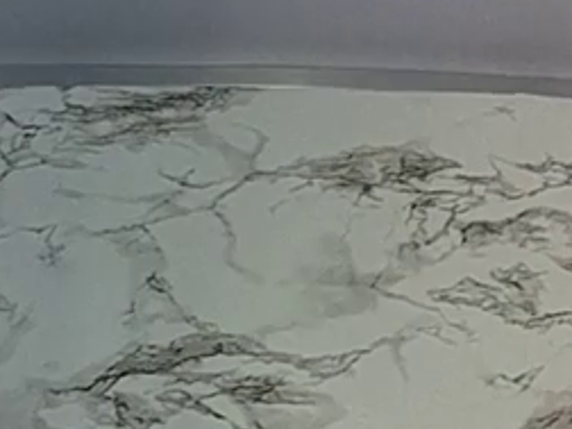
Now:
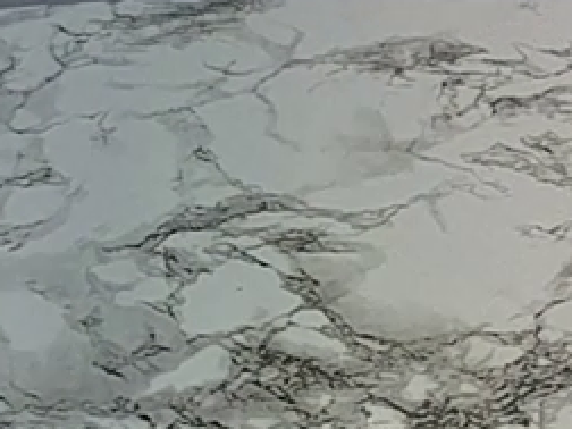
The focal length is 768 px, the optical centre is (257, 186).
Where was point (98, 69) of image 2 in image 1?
[47, 171]
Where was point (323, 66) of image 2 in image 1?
[287, 181]
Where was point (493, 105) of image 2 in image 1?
[464, 232]
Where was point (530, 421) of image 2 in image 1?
out of view
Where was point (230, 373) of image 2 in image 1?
out of view
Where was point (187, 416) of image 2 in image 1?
out of view
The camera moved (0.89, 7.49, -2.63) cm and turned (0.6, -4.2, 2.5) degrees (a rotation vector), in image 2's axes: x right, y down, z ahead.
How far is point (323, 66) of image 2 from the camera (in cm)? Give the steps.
Same point in image 1: (287, 181)
Lens distortion: small
Without the rotation = (287, 181) rotated by (-0.6, 4.2, -2.5) degrees = (344, 186)
Disparity in y = 186 − 66 = 120 px
Pixels from centre = 186 − 186 = 0 px
Depth = (focal length × move down − pixels from centre × move ahead) / disparity = (768 × 7.49 − 0 × (-2.63)) / 120 = (5752.32 − 0) / 120 = 5752.32 / 120 = 47.9 cm
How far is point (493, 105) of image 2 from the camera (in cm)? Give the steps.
Same point in image 1: (464, 232)
Lens distortion: too large to triangulate
Estimated depth ≈ 45.3 cm
